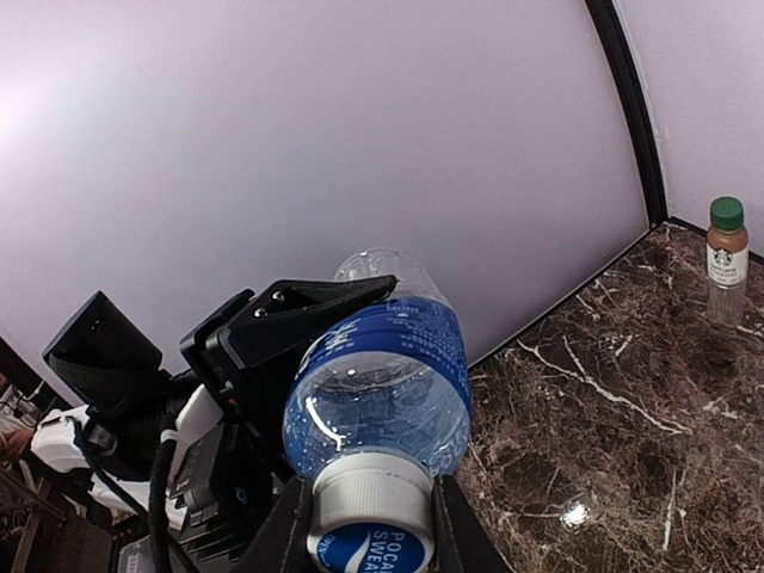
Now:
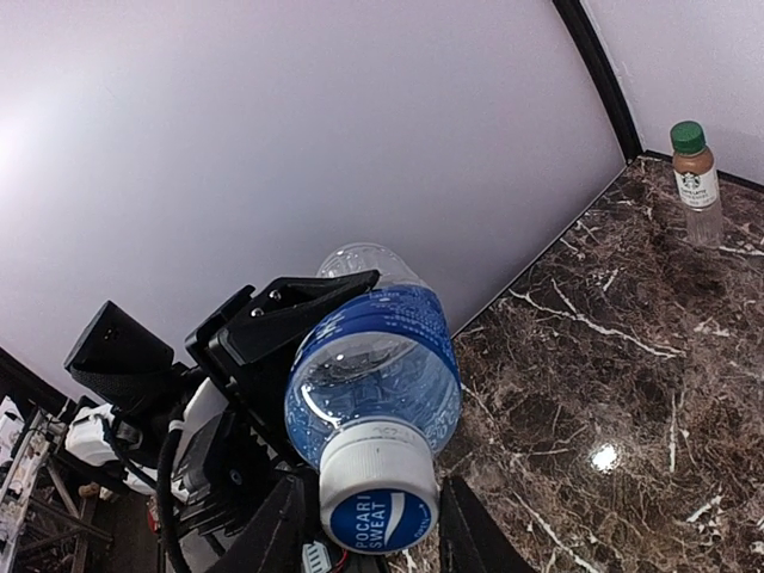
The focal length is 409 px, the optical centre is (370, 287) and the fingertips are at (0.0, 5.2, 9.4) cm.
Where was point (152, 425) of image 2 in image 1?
[129, 431]
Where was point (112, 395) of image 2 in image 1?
[92, 391]
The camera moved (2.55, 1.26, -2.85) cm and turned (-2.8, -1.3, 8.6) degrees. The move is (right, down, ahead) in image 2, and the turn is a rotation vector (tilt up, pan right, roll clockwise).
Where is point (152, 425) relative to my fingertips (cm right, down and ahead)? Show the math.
Same point in image 1: (129, 431)
Lens distortion: too large to triangulate
Estimated depth ≈ 24.9 cm
Right of the camera ≈ -15.4 cm
Down from the camera ≈ 9.7 cm
From the fingertips = (right, down, depth) - fingertips = (-15.4, 9.7, 24.9) - (0.0, 5.2, 9.4) = (-15.4, 4.5, 15.5) cm
If I closed now, would that point be between the fingertips? no
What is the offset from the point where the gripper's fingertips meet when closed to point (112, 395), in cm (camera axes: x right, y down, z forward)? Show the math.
Same point in image 1: (92, 391)
Lens distortion: too large to triangulate
Estimated depth ≈ 22.7 cm
Right of the camera ≈ -17.1 cm
Down from the camera ≈ 7.2 cm
From the fingertips = (right, down, depth) - fingertips = (-17.1, 7.2, 22.7) - (0.0, 5.2, 9.4) = (-17.1, 2.0, 13.3) cm
If I closed now, would that point be between the fingertips? no
